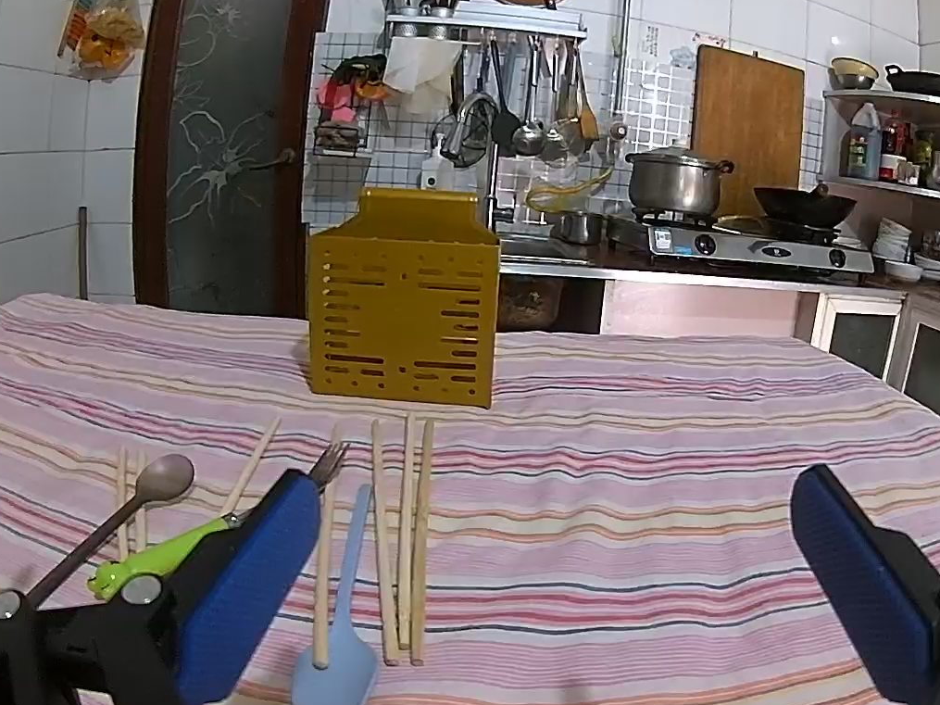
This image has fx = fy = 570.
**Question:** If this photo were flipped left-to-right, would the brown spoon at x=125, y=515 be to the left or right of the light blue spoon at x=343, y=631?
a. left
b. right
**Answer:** b.

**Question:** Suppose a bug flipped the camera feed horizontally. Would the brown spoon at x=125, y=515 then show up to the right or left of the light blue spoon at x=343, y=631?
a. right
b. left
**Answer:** a.

